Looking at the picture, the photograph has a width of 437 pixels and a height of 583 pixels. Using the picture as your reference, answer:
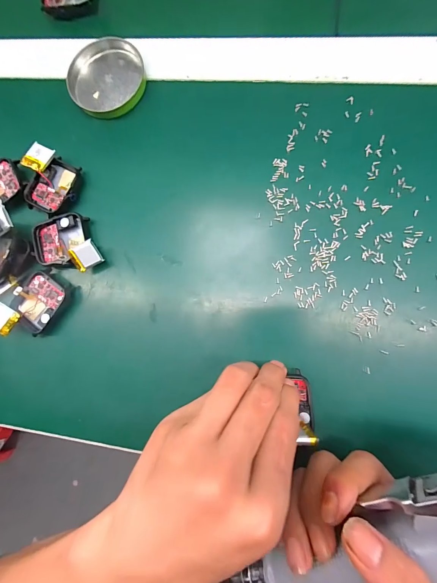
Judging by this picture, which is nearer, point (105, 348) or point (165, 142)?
point (105, 348)

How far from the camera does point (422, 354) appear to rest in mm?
190

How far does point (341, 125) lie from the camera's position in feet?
0.705

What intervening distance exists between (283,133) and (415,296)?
0.510 ft

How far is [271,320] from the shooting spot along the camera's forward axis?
0.676 feet

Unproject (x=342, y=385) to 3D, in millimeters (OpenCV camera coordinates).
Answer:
(86, 66, 195)

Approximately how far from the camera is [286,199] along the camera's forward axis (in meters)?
0.213

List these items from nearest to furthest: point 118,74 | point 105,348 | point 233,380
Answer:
point 233,380 → point 105,348 → point 118,74

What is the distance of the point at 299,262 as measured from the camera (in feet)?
0.680

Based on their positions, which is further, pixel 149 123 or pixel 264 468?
pixel 149 123

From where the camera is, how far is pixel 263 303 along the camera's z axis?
0.679 ft

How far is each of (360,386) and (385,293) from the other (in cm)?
6.7

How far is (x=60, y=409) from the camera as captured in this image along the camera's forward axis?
0.725ft

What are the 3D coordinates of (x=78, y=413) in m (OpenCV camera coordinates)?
(-0.108, 0.094, 0.217)

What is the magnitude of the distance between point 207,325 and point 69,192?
154 millimetres

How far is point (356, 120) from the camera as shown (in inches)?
8.43

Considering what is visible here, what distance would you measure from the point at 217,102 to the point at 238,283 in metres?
0.156

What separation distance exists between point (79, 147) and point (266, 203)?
169 millimetres

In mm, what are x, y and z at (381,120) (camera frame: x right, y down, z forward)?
(123, -129, 212)

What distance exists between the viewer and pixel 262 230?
0.213 metres

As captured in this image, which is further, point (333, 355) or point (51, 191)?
point (51, 191)

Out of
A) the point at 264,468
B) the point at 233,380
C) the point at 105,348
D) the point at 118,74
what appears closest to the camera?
the point at 264,468

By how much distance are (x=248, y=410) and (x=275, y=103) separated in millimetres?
228
